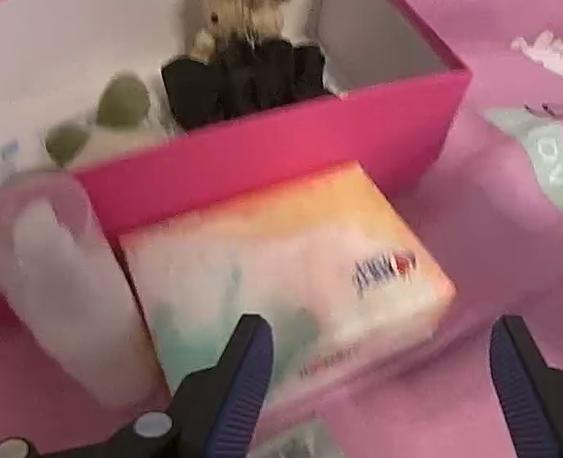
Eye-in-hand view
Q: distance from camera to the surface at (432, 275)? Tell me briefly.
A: Roughly 20.7 cm from the viewpoint.
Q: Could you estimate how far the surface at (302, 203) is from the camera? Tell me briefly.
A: About 22.9 cm.
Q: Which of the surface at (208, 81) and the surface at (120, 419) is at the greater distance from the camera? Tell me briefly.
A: Farther: the surface at (208, 81)
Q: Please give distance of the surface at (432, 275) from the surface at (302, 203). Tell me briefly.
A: Best guess: 6.7 cm.
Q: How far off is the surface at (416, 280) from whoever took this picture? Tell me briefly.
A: Maybe 20.5 cm.
